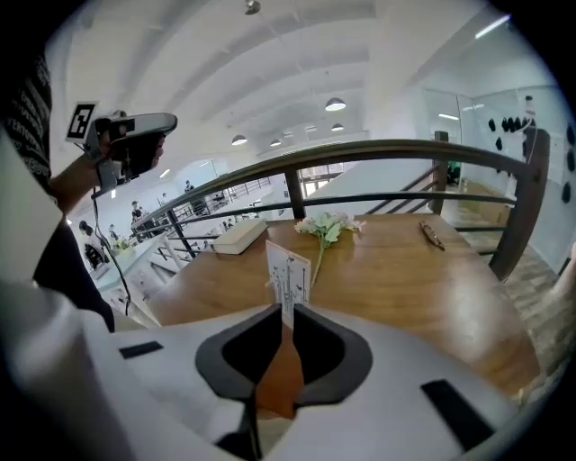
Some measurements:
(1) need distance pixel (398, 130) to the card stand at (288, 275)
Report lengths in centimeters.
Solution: 384.9 cm
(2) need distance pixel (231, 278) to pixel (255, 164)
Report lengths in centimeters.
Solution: 54.4 cm
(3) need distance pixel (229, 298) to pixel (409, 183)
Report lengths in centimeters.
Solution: 232.1 cm
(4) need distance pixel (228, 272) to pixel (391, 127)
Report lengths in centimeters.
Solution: 425.1 cm
